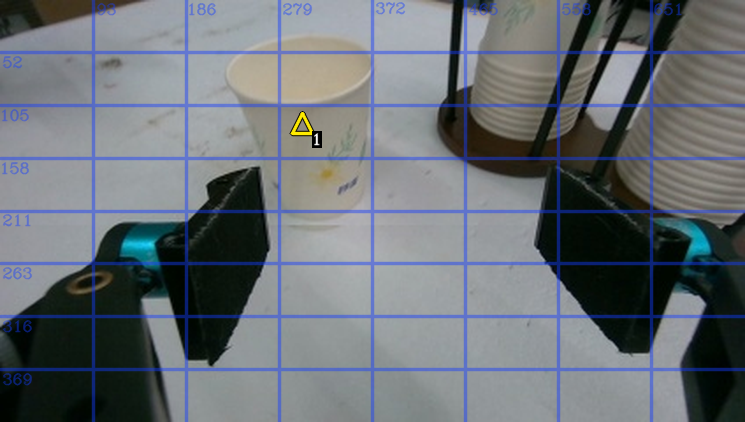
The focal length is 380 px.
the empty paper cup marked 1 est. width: 5 cm
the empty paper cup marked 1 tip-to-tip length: 10 cm
